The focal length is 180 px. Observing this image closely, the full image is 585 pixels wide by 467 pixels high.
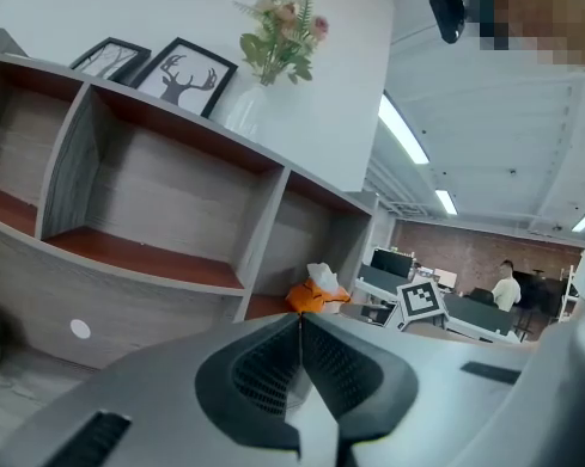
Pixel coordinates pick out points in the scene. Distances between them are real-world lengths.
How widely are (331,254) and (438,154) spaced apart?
3027mm

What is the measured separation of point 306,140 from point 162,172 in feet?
1.148

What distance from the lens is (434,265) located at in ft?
13.133

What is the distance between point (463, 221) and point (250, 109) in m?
5.527

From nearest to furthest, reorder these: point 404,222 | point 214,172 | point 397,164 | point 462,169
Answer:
point 214,172 → point 462,169 → point 397,164 → point 404,222

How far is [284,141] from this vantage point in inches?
16.14

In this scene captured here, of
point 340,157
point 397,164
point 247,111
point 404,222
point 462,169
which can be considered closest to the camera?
point 247,111

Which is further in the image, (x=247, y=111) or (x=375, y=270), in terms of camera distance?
(x=375, y=270)

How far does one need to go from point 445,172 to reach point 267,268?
365.4 centimetres

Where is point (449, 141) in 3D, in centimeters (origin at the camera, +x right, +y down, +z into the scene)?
(216.1, -124.8, 179.7)

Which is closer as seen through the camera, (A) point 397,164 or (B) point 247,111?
(B) point 247,111

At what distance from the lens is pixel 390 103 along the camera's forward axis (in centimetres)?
124.7

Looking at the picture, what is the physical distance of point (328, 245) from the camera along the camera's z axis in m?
0.513

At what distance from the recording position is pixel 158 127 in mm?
235

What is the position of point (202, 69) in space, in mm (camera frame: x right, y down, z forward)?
(-189, -329, 264)

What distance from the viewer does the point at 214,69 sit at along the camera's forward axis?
27.8 centimetres

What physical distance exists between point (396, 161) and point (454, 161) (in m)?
0.996

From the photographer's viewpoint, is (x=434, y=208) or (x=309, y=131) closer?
(x=309, y=131)

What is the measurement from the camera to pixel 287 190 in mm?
433

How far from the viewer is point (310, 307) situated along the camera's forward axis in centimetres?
38.0

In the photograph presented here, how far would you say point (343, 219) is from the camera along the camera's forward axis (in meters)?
0.487

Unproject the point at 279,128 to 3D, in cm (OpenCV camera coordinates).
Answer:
(-3.4, -25.6, 39.7)

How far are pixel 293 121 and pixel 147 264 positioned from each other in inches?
17.34
